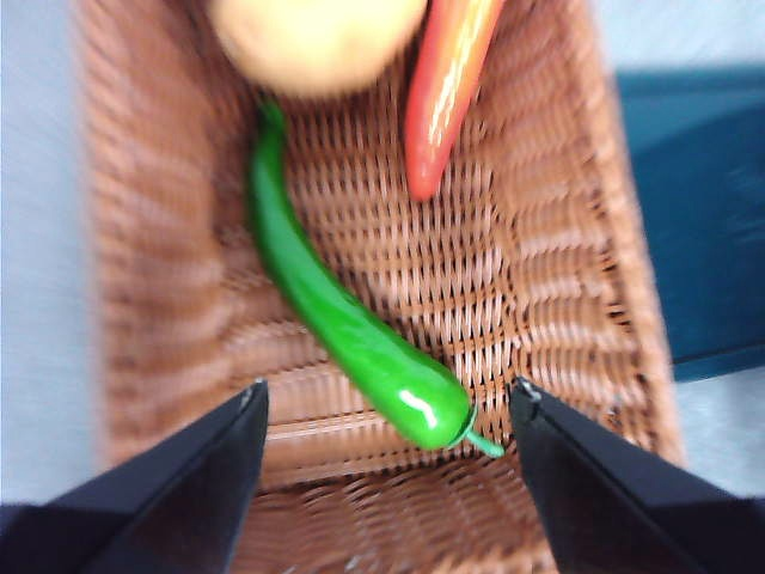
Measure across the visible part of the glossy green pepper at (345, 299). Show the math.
True size: about 14.7 cm
Endpoints: (251, 157), (444, 448)
Apparent size = sqrt((444 - 251)^2 + (448 - 157)^2) = 349 px
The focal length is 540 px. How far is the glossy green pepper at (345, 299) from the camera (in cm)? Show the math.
Depth = focal length * true size / apparent size = 540 * 14.7 / 349 = 22.7 cm
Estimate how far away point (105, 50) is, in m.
0.198
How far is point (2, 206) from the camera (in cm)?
24.1
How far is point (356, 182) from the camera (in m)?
0.260
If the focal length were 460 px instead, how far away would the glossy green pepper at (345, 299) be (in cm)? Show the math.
Depth = focal length * true size / apparent size = 460 * 14.7 / 349 = 19.4 cm
